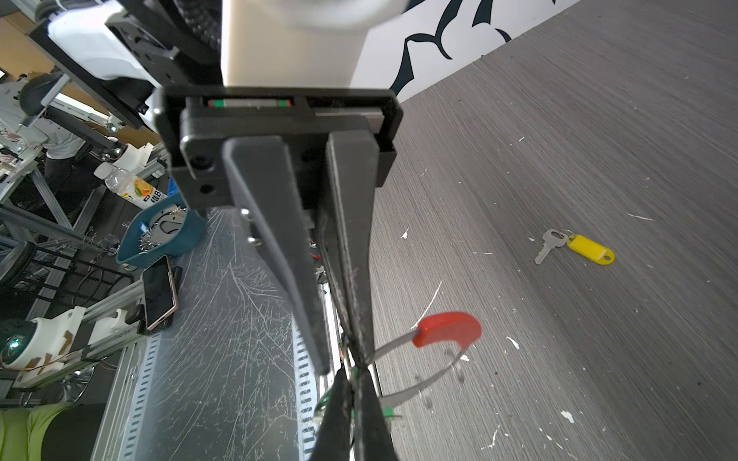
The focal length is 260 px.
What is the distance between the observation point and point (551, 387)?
28.0 cm

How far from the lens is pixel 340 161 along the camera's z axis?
0.316ft

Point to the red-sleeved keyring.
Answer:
[447,329]

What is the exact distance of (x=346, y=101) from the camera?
113mm

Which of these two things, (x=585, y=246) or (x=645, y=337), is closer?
(x=645, y=337)

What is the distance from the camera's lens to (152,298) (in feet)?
1.947

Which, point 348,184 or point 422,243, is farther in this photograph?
point 422,243

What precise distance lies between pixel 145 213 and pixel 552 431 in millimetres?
959

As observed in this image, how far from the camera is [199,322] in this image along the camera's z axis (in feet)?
1.760

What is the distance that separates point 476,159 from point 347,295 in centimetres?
44.5

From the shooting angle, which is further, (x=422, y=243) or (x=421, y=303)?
(x=422, y=243)

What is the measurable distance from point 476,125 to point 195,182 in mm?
513

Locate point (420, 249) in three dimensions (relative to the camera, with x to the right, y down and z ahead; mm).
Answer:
(110, 25, 417)

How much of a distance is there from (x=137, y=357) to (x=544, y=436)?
0.729 m

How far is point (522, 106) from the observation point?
0.464 m

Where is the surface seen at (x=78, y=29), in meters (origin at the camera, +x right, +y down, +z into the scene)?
(-0.266, -0.188, 0.252)

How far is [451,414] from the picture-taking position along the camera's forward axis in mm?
303

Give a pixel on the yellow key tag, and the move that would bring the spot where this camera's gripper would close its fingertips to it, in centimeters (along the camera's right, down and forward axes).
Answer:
(590, 250), offset (29.6, -3.1, 22.5)

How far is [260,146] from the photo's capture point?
0.090 metres
